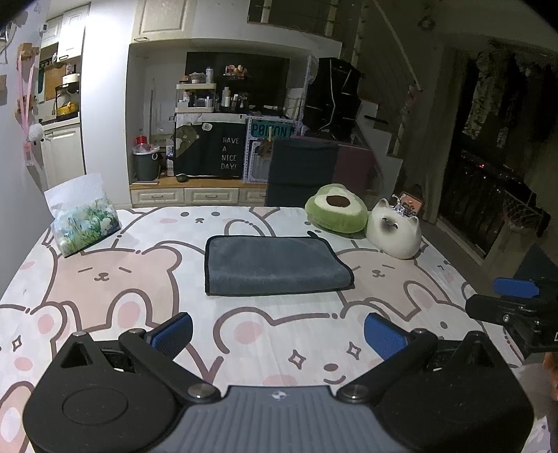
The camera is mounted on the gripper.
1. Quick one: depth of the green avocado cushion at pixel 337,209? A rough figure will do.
2 feet.
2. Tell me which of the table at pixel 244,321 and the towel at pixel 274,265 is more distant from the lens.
The towel.
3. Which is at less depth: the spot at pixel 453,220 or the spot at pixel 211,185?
The spot at pixel 211,185.
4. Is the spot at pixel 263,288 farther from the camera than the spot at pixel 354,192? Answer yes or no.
No.
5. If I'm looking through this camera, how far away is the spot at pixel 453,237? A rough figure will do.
8 feet.
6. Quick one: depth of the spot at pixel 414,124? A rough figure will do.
8 feet.
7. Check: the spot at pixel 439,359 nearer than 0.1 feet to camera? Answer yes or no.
No.
